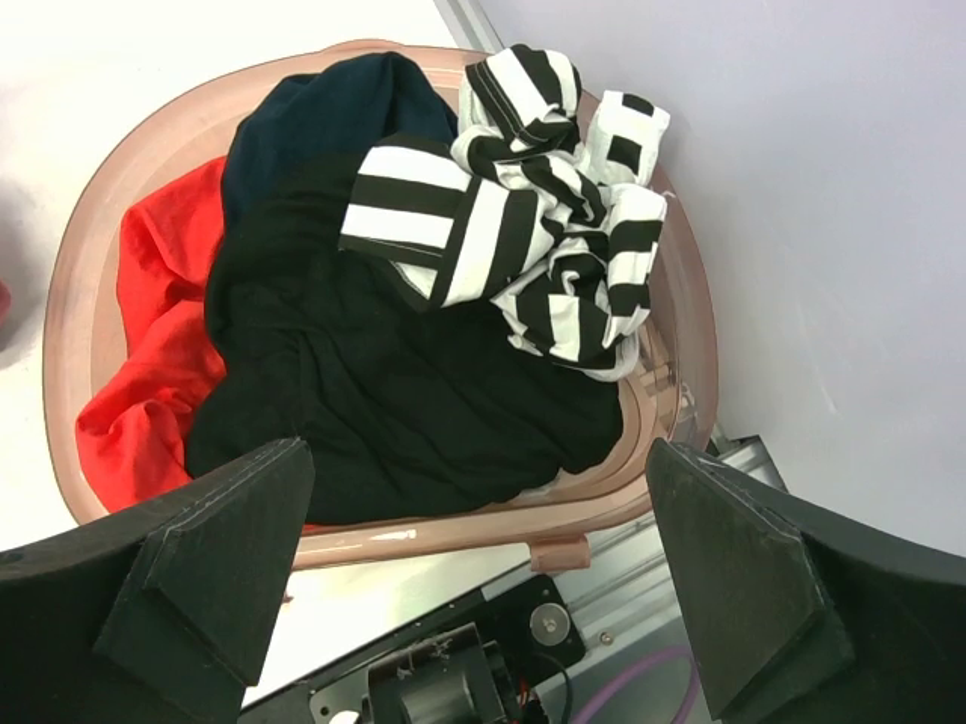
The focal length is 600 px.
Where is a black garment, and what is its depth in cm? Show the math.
Position in the image: (424, 418)
Opposite edges: (216, 260), (484, 503)
Apparent size = sqrt((484 - 216)^2 + (503 - 260)^2) = 362 px
Physical size ≈ 23.2 cm
Depth = focal length * physical size / apparent size = 600 * 23.2 / 362 = 38.5 cm
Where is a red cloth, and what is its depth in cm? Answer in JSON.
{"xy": [132, 429], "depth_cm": 35.9}
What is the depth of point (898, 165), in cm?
28.0
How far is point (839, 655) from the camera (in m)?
0.07
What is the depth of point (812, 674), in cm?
7.3
